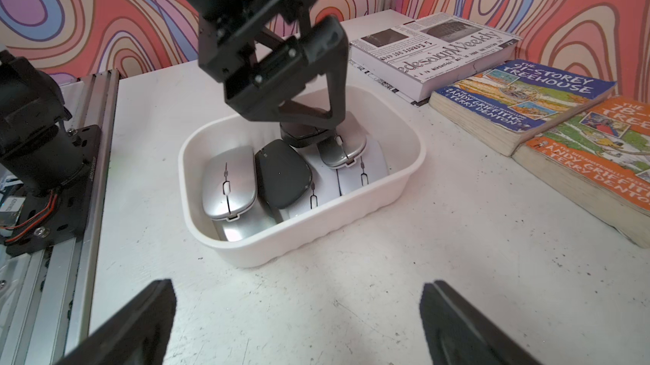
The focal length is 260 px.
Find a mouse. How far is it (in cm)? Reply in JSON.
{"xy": [369, 170], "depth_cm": 29.5}
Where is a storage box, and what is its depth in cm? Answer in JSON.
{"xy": [229, 133], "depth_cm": 33.6}
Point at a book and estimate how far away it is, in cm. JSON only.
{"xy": [594, 163], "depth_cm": 27.8}
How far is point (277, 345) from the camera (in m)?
0.208
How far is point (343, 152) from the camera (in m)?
0.288
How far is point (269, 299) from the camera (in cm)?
23.2
